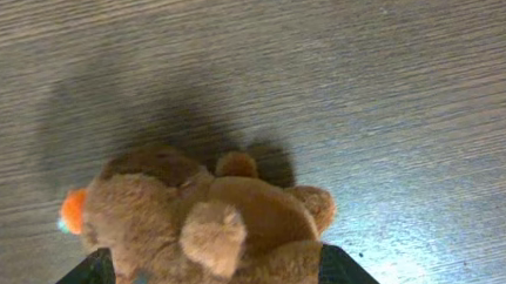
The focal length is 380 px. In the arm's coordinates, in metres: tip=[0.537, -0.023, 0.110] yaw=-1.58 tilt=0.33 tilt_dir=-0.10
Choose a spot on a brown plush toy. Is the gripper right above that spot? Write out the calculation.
Brown plush toy: pixel (188, 217)
Spot straight below the gripper: (203, 222)
Error right in the image ≈ -0.005 m
Error up in the image ≈ -0.001 m
Image right, in the arm's axes = (cos(yaw), sin(yaw)) = (cos(-1.58), sin(-1.58)) = (-0.009, -1.000)
Image up, in the arm's axes = (-sin(yaw), cos(yaw)) = (1.000, -0.009)
Move = error right × image right + error up × image up = -0.005 × (-0.009, -1.000) + (-0.001) × (1.000, -0.009) = (-0.001, 0.005) m
Goal = tip + move = (0.537, -0.023) + (-0.001, 0.005) = (0.536, -0.018) m
Distance to move = √((-0.001)² + 0.005²) = 0.005 m
Lined up (within 0.02 m)? 0.005 < 0.02, so yes
